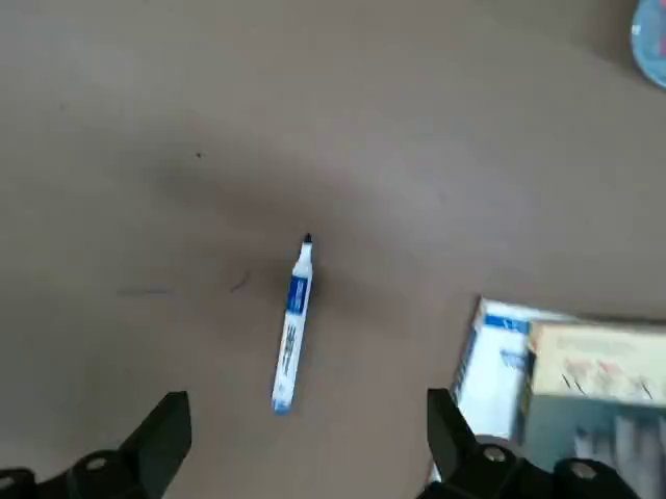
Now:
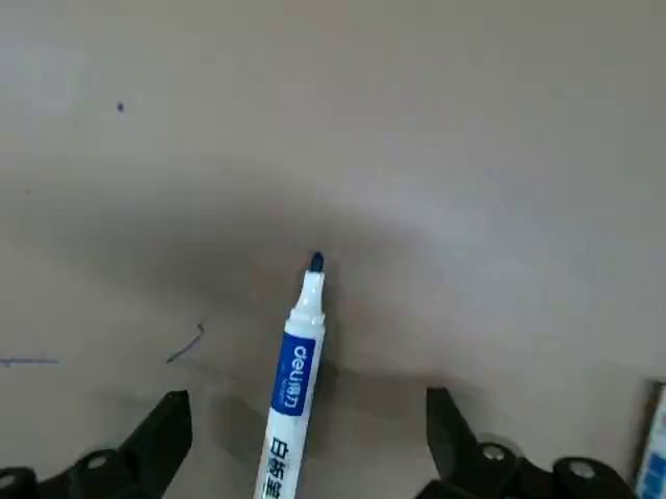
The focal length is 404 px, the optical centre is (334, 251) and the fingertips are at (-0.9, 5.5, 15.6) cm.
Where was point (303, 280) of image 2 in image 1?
[301, 247]
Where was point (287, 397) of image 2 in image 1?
[294, 306]
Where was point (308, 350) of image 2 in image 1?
[304, 284]
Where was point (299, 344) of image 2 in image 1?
[299, 280]
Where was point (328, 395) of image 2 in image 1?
[318, 294]
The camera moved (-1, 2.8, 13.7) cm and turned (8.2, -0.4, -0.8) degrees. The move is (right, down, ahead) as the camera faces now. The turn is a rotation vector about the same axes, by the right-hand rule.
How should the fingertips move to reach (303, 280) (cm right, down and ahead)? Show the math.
Same point in image 1: (301, 247)
Lens distortion: small
Without the rotation = (301, 247) rotated by (-8.2, 0.4, 0.8) degrees = (303, 305)
Disparity in y = 305 - 280 = 25 px
Pixels from centre = 305 - 251 = 54 px
Depth = (focal length * move down - pixels from centre * move ahead) / disparity = (404 * 2.8 - 54 * 13.7) / 25 = (1131.2 - 739.8) / 25 = 391.4 / 25 = 15.7 cm
Right of the camera = (x - centre x) * depth / focal length = (303 - 334) * 15.7 / 404 = -1.2 cm
Down from the camera = (y - centre y) * depth / focal length = (280 - 251) * 15.7 / 404 = 1.1 cm
Offset = (right, down, depth) - fingertips = (-1.2, 1.1, 15.7) - (-0.9, 5.5, 15.6) = (-0.3, -4.4, 0.1) cm
If I closed now, would that point be between the fingertips? no
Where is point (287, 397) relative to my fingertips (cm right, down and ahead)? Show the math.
Same point in image 1: (294, 306)
Lens distortion: small
Without the rotation = (294, 306) rotated by (-8.2, 0.4, 0.8) degrees = (294, 366)
Disparity in y = 366 - 397 = -31 px
Pixels from centre = 366 - 251 = 115 px
Depth = (focal length * move down - pixels from centre * move ahead) / disparity = (404 * 2.8 - 115 * 13.7) / (-31) = (1131.2 - 1575.5) / (-31) = -444.3 / (-31) = 14.3 cm
Right of the camera = (x - centre x) * depth / focal length = (287 - 334) * 14.3 / 404 = -1.7 cm
Down from the camera = (y - centre y) * depth / focal length = (397 - 251) * 14.3 / 404 = 5.2 cm
Offset = (right, down, depth) - fingertips = (-1.7, 5.2, 14.3) - (-0.9, 5.5, 15.6) = (-0.8, -0.3, -1.3) cm
If I closed now, would that point be between the fingertips? yes
